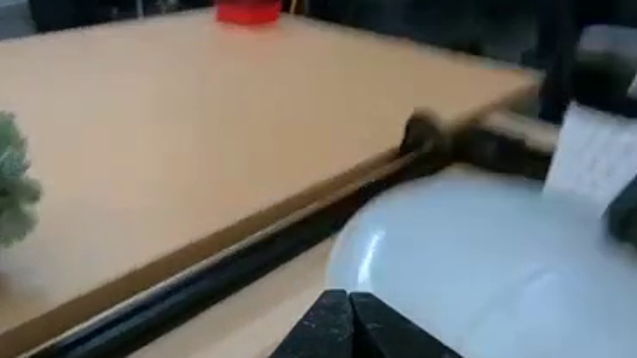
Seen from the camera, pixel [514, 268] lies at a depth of 13.4 centimetres.
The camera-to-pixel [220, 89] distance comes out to 78.2 centimetres.
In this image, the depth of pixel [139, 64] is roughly 86.4 centimetres.
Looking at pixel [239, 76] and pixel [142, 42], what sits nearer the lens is pixel [239, 76].
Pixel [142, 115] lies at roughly 67.6 centimetres from the camera.
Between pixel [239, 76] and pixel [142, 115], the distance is 20.1 centimetres.
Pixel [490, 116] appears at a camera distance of 74.9 centimetres.
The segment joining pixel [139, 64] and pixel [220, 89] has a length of 17.1 centimetres.
